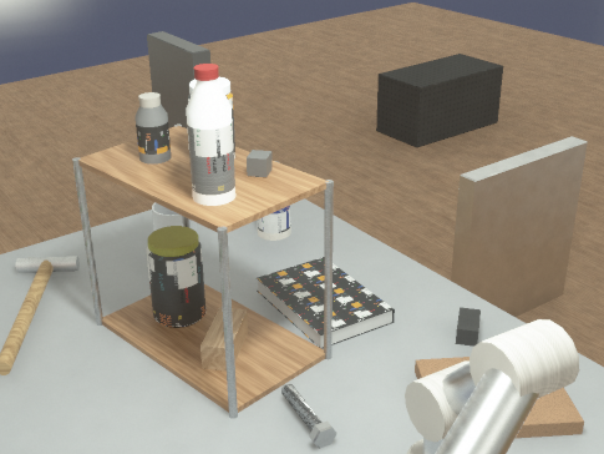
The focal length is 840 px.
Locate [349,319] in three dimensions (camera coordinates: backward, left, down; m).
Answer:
(-1.313, -0.073, 0.146)

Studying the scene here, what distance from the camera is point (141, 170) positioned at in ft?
3.87

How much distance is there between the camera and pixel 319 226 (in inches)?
65.34

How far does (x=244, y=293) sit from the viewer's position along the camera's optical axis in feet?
4.71

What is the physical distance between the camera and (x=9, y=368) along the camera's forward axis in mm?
1222

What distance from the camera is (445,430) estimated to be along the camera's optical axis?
36.91 inches

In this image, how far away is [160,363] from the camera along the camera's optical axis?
4.102 feet

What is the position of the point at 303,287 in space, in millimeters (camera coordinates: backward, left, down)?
(-1401, -1, 102)

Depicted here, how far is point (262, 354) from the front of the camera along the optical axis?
4.131 ft

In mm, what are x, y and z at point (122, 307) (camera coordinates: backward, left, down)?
(-1397, 304, 136)

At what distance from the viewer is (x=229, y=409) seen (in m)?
1.14

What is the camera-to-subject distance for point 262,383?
1197 mm
